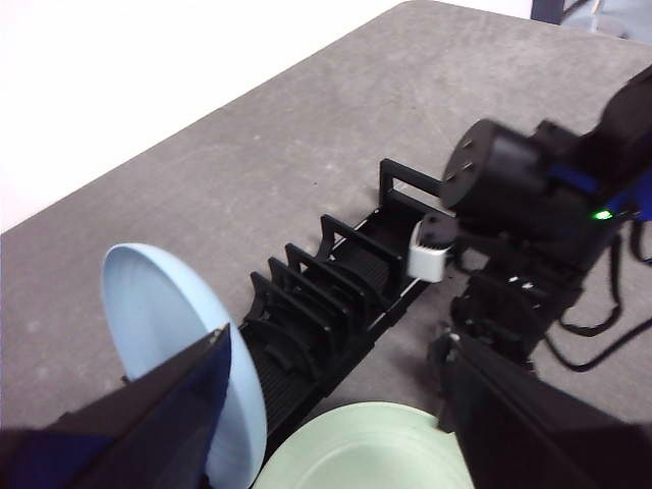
Question: To aim at the green plate seen at <374, 445>, where should the TCP go, across and up or down?
Options: left 3.4 cm, down 22.5 cm | right 3.4 cm, up 22.5 cm | left 3.4 cm, up 22.5 cm | right 3.4 cm, down 22.5 cm
Answer: right 3.4 cm, down 22.5 cm

Question: To grab the blue plate seen at <161, 308>, do I steer left or right?
Options: right | left
Answer: left

Question: How far does the camera sit from the blue plate seen at <161, 308>?
Options: 72.8 cm | 10.3 cm | 19.8 cm | 37.9 cm
Answer: 37.9 cm

